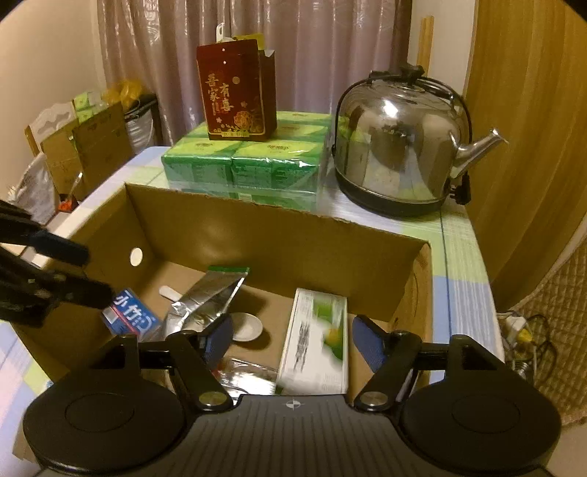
Depth order question: does point (163, 426) come after point (94, 165) going away from the camera? Write 1 for yes and 0 for no.
=> 0
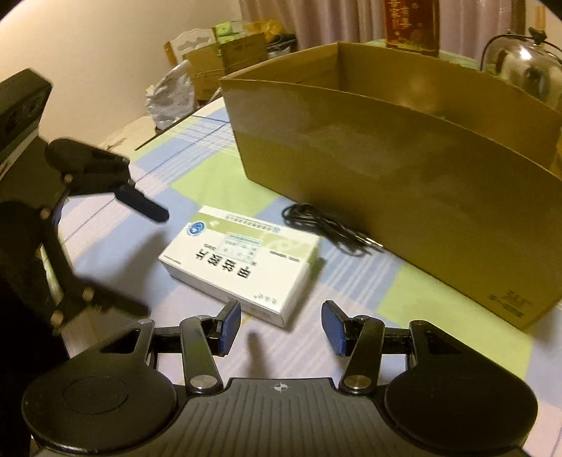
Depth order question: does point (105, 200) come after point (389, 143) going away from the camera? Write 1 for yes and 0 for no.
=> 1
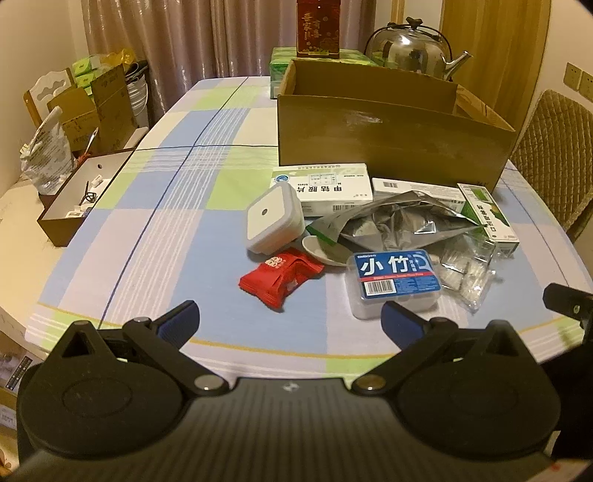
Depth order question: does point (212, 139) come after point (237, 296) going away from the camera? Write 1 for yes and 0 for no.
=> 1
